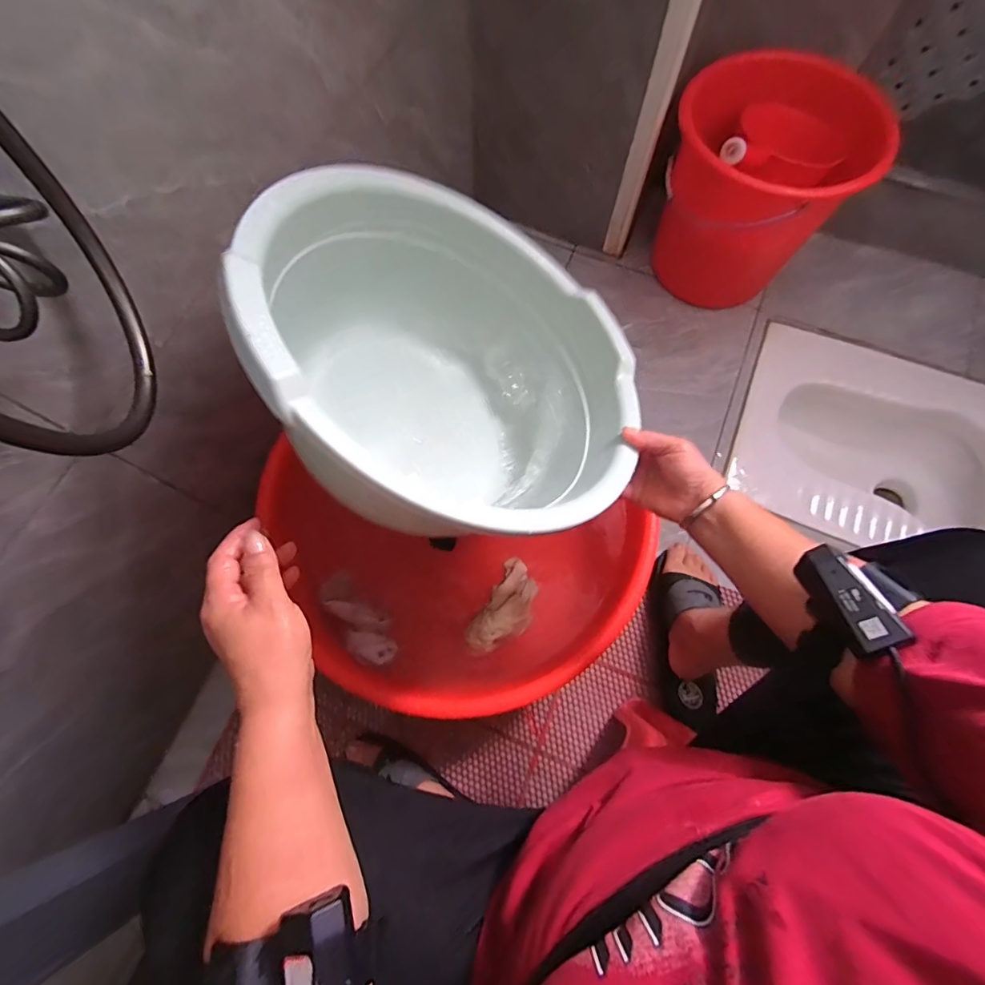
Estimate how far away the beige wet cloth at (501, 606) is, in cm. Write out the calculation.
Opposite edges: (525, 564), (473, 653)
True size ≈ 14.2 cm
Apparent size = √((525 − 473)² + (653 − 564)²) = 103 px
Focal length ≈ 470 px
Depth = focal length × true size / apparent size = 470 × 14.2 / 103 = 64.8 cm
